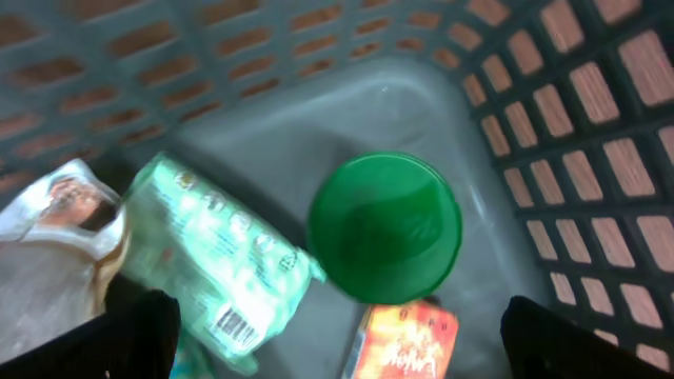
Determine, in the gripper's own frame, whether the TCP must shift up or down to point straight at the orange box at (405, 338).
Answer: down
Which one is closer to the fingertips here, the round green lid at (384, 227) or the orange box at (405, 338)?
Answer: round green lid
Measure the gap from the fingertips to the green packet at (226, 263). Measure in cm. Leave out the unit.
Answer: 11.7
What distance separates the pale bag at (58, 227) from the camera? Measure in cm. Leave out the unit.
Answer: 16.0
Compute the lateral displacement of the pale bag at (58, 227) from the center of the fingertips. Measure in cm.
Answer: 13.2 left
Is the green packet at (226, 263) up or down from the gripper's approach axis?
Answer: down
